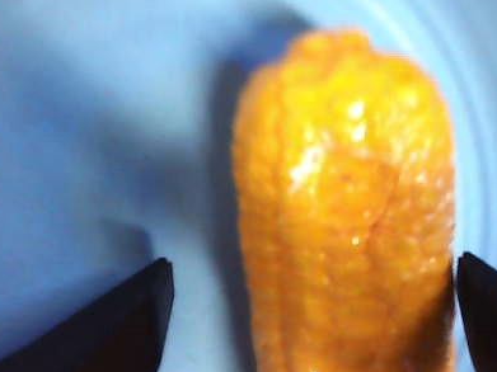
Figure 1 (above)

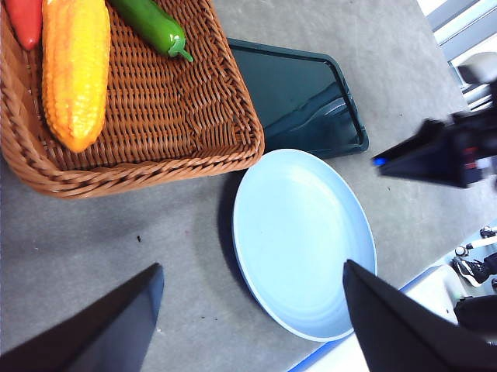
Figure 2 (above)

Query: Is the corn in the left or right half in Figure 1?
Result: right
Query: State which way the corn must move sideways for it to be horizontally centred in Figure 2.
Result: right
